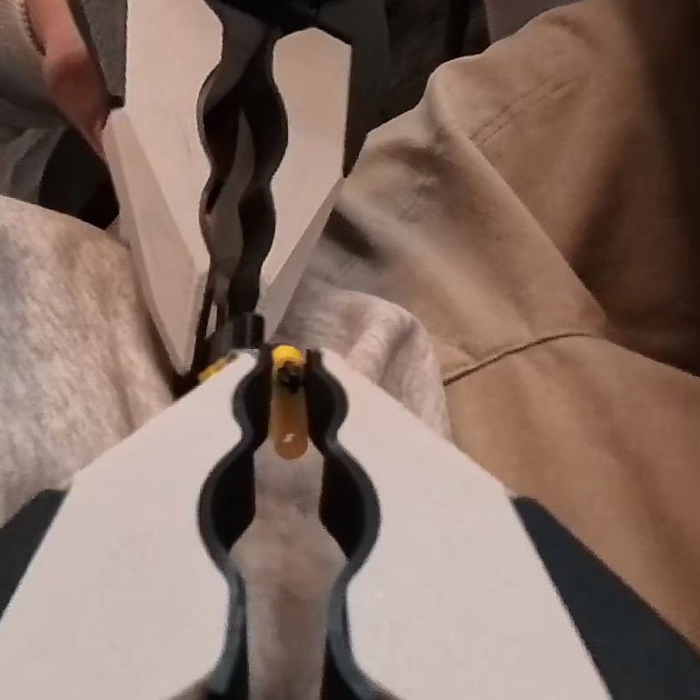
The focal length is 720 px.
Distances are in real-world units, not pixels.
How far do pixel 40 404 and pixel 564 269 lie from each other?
15.5 centimetres

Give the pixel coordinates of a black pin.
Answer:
[291,375]

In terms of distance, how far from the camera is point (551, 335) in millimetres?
211

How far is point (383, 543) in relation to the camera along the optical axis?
8.6 centimetres

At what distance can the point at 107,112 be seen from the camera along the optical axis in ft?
0.59

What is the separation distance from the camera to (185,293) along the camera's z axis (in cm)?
17.6

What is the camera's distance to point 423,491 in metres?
0.09

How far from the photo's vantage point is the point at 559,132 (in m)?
0.27

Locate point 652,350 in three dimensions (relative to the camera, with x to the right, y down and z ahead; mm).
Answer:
(101, 2, 255)

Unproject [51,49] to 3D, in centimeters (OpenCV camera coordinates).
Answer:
(-9.7, -9.4, 23.6)

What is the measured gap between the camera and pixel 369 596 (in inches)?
3.07

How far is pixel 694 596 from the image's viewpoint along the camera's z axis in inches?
6.76
